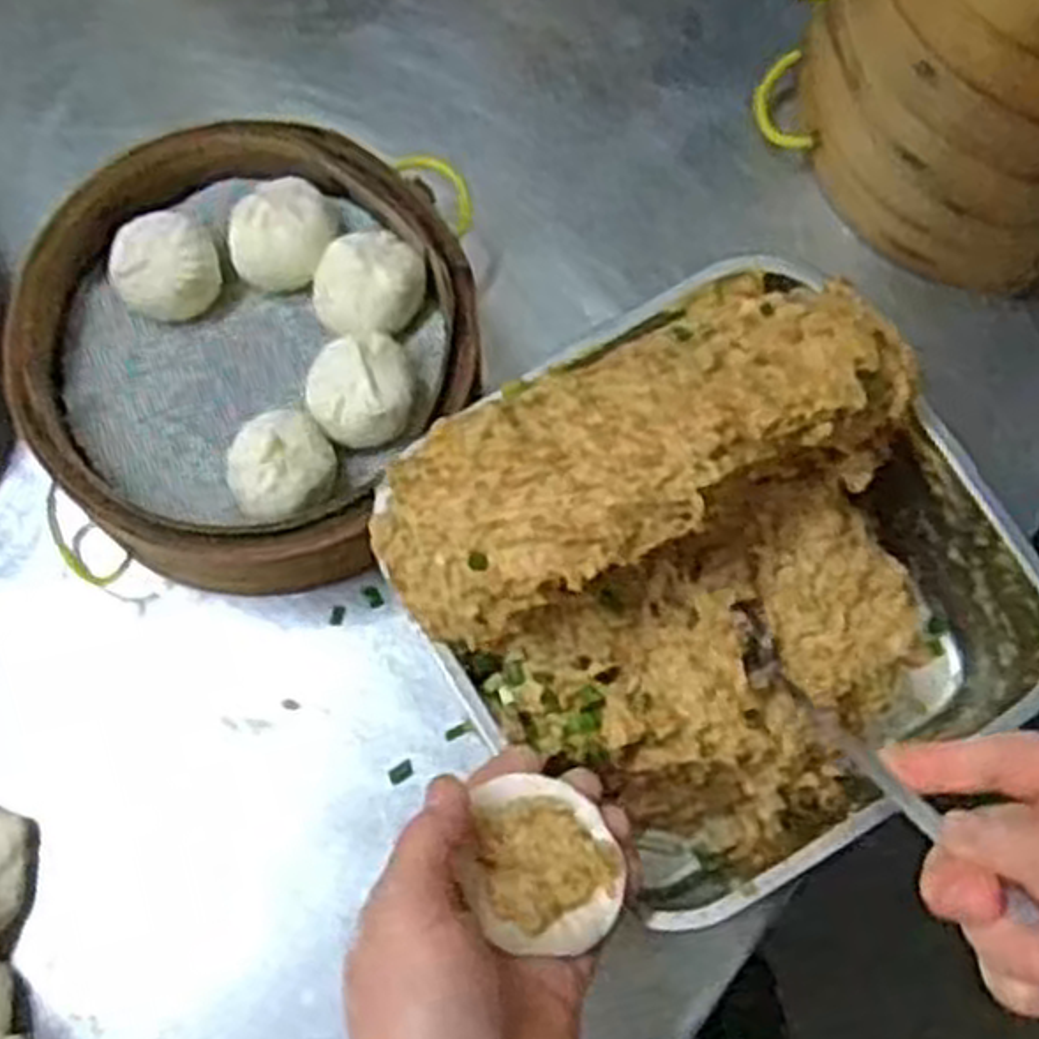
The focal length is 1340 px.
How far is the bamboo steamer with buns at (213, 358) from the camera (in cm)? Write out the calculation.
Edge pixels: (0, 358), (483, 358)
Physical size ≈ 19.4 cm
Size in pixels = 483 - 0 = 483 px
Distance from the camera = focal length * physical size / size in pixels = 1340 * 19.4 / 483 = 53.8 cm
